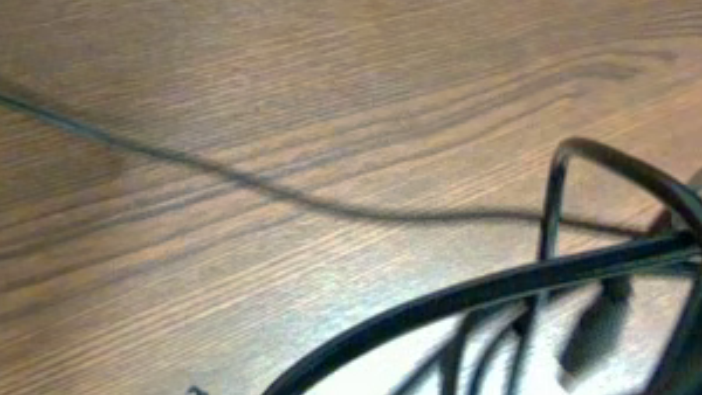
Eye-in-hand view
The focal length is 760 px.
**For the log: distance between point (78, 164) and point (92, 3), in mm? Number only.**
66

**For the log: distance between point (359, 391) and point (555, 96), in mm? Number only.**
198

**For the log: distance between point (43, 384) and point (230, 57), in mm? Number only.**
152

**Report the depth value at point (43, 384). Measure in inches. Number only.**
10.2

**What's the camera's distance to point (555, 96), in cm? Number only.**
42.4

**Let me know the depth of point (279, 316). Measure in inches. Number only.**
12.3

